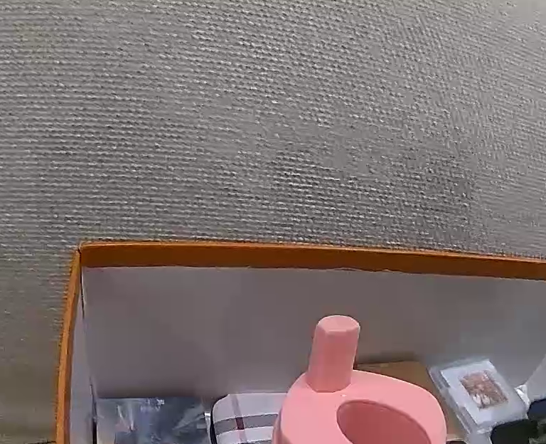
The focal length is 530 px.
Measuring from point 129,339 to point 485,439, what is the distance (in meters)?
0.195

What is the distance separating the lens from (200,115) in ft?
0.722

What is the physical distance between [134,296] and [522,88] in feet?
0.713

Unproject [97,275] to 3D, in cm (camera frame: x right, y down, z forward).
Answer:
(-7.3, 2.0, 21.3)

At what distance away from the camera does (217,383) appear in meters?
0.265

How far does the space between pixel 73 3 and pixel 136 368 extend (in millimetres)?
167

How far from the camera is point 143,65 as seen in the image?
208 mm

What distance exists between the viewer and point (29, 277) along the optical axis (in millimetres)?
222

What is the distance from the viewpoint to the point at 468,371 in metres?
0.281

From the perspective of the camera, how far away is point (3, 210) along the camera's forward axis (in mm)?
209

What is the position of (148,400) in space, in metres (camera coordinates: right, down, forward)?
(-0.064, 0.085, 0.249)

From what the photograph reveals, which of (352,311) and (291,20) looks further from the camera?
(352,311)

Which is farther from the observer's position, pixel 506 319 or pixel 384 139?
pixel 506 319

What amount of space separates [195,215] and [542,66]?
195mm

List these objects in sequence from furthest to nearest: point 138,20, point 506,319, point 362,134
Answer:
point 506,319
point 362,134
point 138,20

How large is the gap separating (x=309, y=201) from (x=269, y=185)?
0.068 feet

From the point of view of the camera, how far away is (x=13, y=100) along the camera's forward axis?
19.7cm

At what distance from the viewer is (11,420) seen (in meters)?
0.248

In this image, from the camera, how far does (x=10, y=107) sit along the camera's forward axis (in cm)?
19.7

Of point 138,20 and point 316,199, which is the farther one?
point 316,199

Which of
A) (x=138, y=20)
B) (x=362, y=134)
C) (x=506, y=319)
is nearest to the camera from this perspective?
(x=138, y=20)

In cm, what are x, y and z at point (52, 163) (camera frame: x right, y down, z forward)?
(-9.2, -2.7, 20.9)
